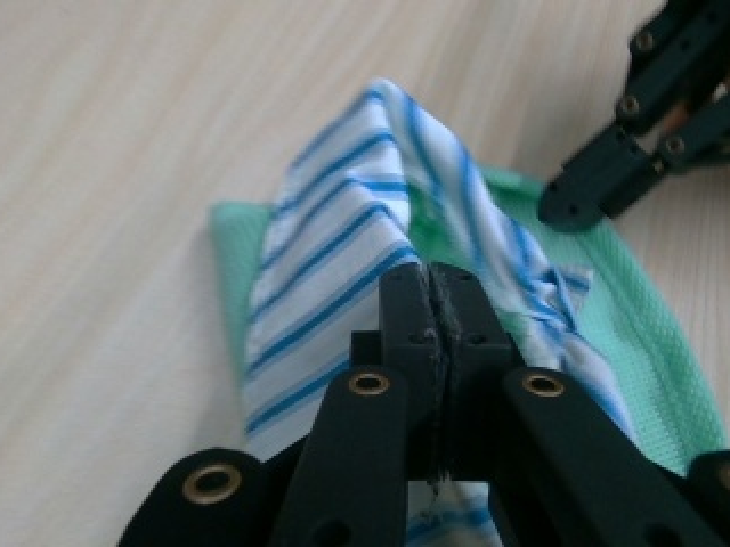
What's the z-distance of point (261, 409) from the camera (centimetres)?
Its depth is about 15.2 cm.

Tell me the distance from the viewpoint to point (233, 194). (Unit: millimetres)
It's about 198 mm away.

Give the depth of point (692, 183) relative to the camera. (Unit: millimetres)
Roughly 227 mm.

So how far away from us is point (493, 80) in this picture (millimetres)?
The depth is 243 mm.

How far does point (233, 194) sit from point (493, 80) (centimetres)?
Around 14.0 cm.

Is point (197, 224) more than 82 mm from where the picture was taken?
Yes

